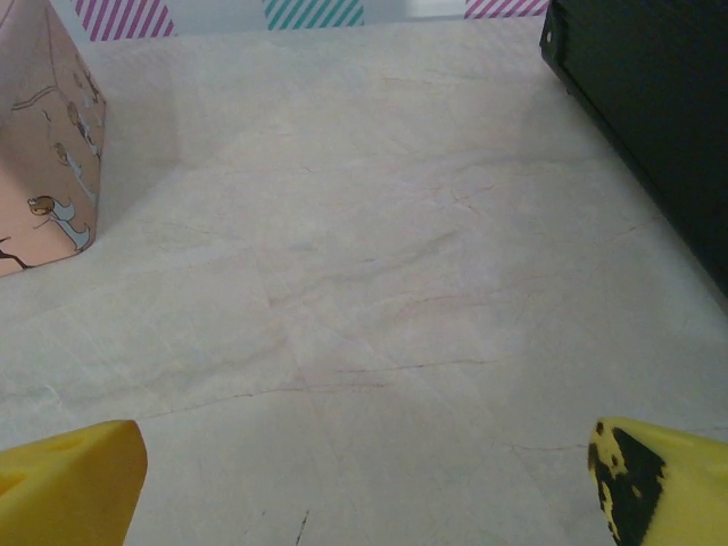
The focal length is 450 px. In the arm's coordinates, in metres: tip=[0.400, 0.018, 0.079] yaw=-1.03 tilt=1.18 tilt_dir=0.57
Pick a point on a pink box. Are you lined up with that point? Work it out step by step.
Pink box: pixel (51, 101)
Where the gripper would land if it went straight down: (379, 518)
Gap right in the image ≈ -0.163 m
Gap up in the image ≈ 0.184 m
Image right, in the arm's axes = (cos(yaw), sin(yaw)) = (cos(-1.03), sin(-1.03)) = (0.515, -0.857)
Image up, in the arm's axes = (-sin(yaw), cos(yaw)) = (0.857, 0.515)
Move = gap right × image right + gap up × image up = -0.163 × (0.515, -0.857) + 0.184 × (0.857, 0.515) = (0.074, 0.234) m
New position = tip + move = (0.400, 0.018) + (0.074, 0.234) = (0.474, 0.252) m
Distance to move = √(0.074² + 0.234²) = 0.245 m
Lined up (within 0.02 m)? 0.245 ≥ 0.02, so no
